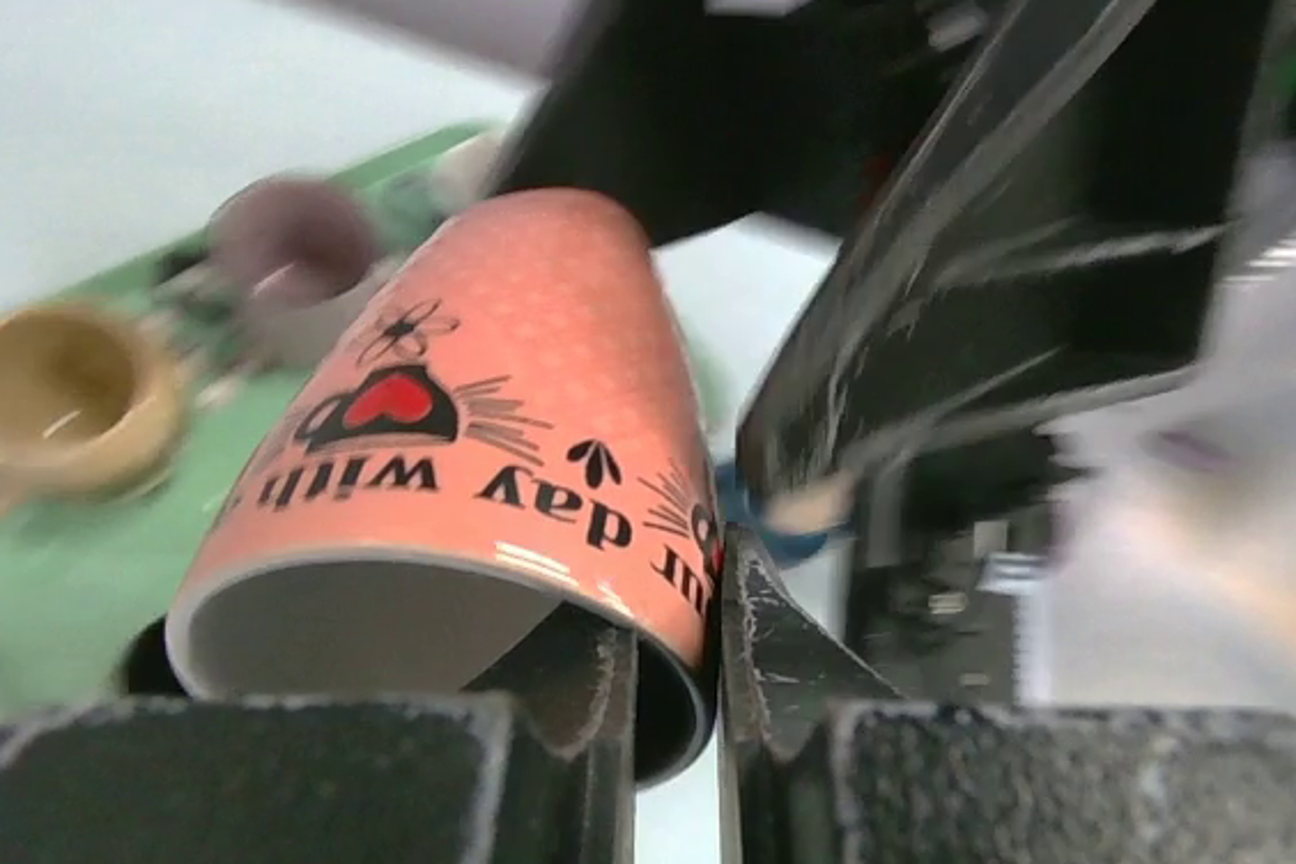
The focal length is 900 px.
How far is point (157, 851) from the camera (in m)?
0.031
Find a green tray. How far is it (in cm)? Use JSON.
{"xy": [58, 584], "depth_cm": 48.2}
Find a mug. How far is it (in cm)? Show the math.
Pixel: (70, 394)
Endpoints: (29, 309), (79, 496)
Span in pixels = sqrt((79 - 29)^2 + (496 - 309)^2) = 194 px
Physical span ≈ 10.0 cm
Distance from the camera = focal length * physical span / span in pixels = 900 * 10.0 / 194 = 46.4 cm
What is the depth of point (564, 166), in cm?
18.9
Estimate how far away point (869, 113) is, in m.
0.189
